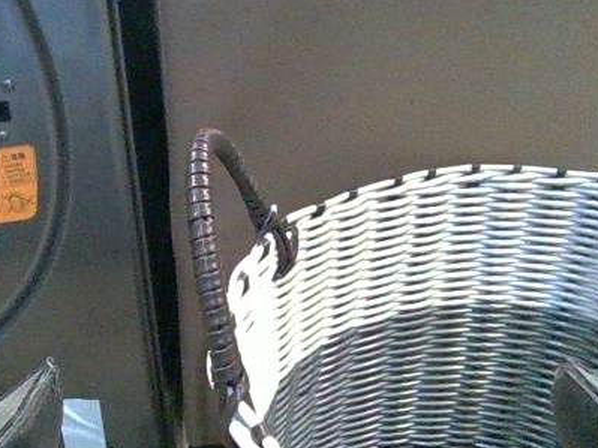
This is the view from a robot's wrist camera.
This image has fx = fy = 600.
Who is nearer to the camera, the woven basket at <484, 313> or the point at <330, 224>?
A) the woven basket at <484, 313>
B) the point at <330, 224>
B
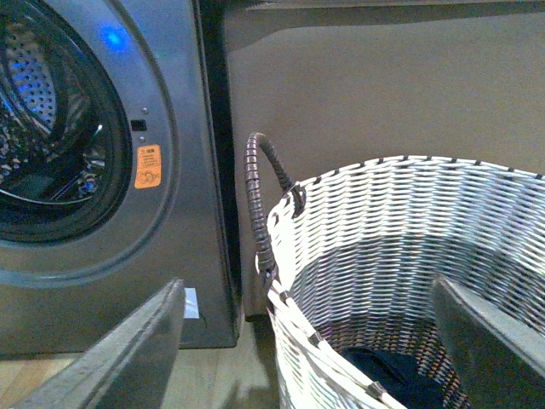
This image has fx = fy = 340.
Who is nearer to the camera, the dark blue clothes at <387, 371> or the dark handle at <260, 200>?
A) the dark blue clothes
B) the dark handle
B
